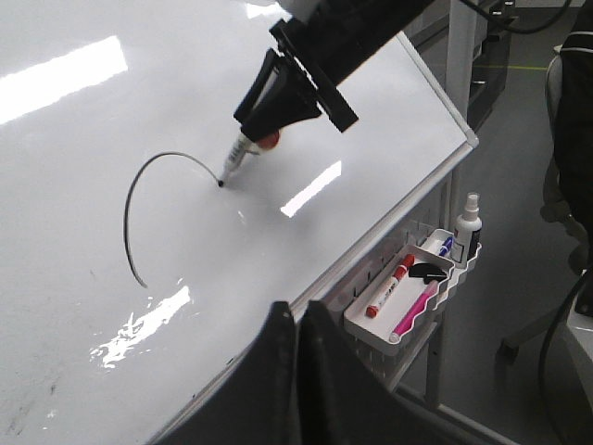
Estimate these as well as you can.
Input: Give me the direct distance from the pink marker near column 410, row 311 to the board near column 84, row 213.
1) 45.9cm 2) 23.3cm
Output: 1
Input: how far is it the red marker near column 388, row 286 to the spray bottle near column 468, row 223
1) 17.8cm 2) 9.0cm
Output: 1
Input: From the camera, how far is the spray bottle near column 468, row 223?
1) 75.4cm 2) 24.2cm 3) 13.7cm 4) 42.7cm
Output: 1
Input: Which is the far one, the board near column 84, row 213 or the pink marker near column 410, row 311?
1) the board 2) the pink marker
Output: 2
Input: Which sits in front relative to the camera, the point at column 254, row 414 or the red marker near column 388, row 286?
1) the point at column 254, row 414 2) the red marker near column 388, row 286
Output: 1
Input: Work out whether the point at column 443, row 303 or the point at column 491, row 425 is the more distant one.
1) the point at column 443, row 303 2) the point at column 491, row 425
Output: 2
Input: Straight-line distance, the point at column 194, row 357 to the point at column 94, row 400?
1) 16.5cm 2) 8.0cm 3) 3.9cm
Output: 2
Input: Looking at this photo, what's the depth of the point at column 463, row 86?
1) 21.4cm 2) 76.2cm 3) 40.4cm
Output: 2
